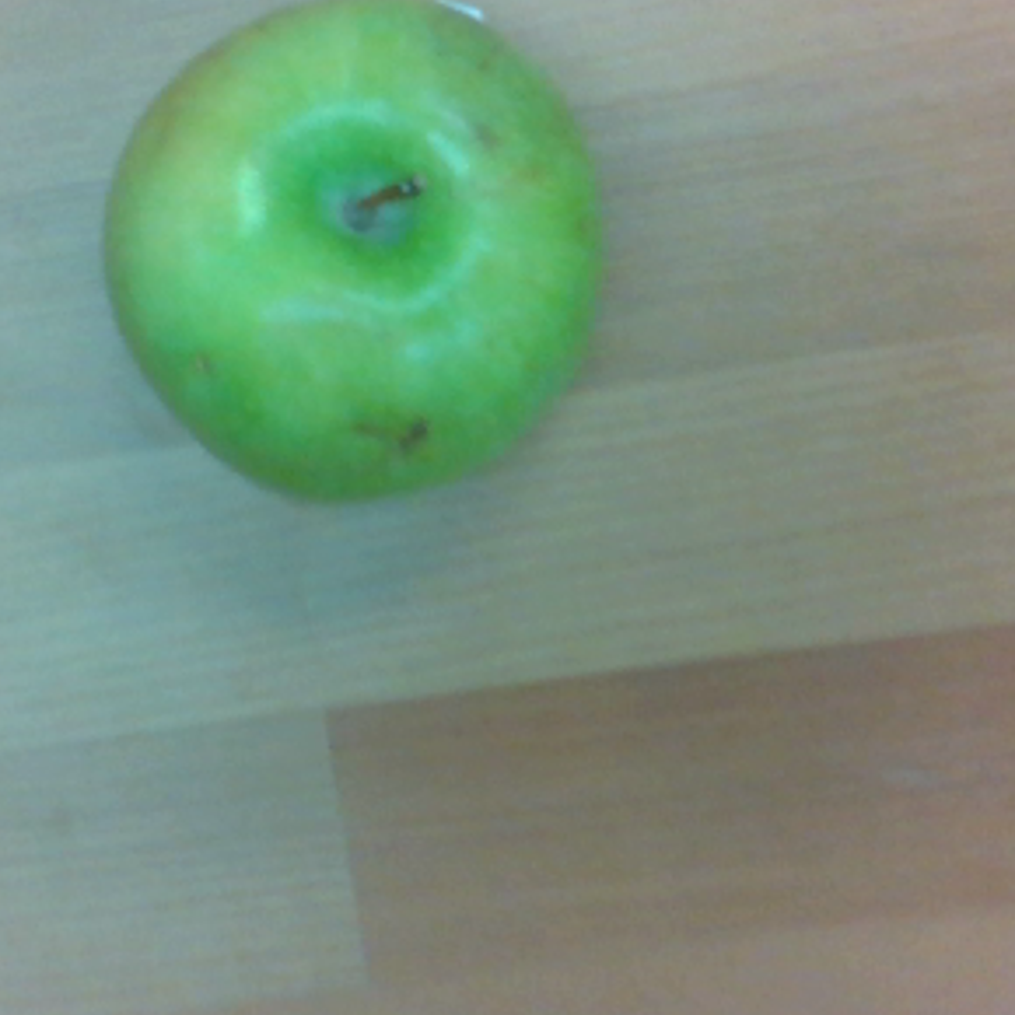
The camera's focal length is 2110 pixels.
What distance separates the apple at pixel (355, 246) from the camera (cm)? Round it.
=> The depth is 27 centimetres.
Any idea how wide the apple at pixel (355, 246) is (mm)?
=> About 64 millimetres.
